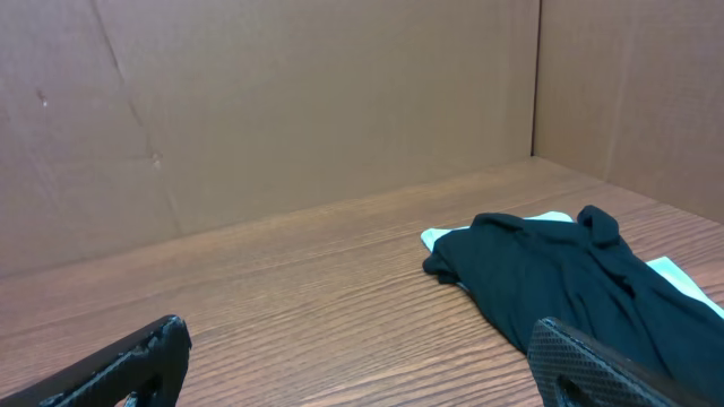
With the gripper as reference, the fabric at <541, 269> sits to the right.
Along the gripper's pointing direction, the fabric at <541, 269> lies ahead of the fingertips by 21 cm.
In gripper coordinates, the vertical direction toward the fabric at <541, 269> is down.
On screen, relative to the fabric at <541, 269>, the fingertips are lower.
